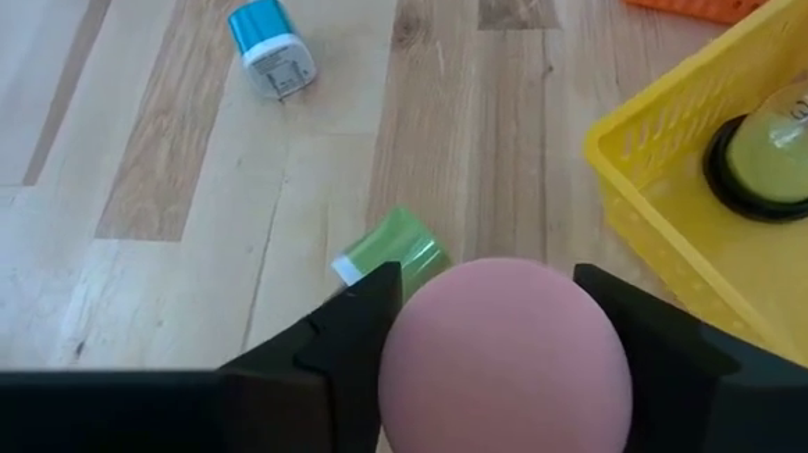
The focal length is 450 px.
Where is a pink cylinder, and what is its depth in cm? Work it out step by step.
Location: (504, 356)
Edge pixels: (383, 355), (625, 355)
Size in the image = 625 - 383 = 242 px
Physical size ~ 4.2 cm
Depth = focal length * physical size / size in the image = 450 * 4.2 / 242 = 7.8 cm
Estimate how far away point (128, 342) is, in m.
0.193
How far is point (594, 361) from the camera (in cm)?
7.4
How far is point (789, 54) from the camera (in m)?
0.172
